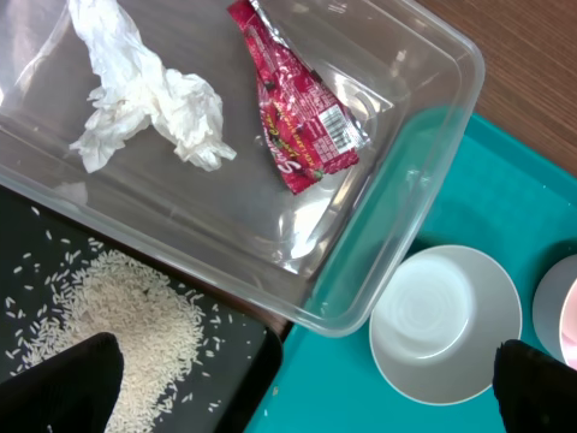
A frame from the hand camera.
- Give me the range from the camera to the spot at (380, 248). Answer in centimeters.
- 22.4 cm
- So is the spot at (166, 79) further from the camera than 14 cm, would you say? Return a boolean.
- true
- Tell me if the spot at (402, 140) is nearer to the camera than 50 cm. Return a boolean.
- true
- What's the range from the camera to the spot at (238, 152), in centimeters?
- 30.5 cm
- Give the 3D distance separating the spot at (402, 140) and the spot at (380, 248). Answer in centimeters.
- 11.8 cm
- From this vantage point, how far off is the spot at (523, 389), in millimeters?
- 81 mm
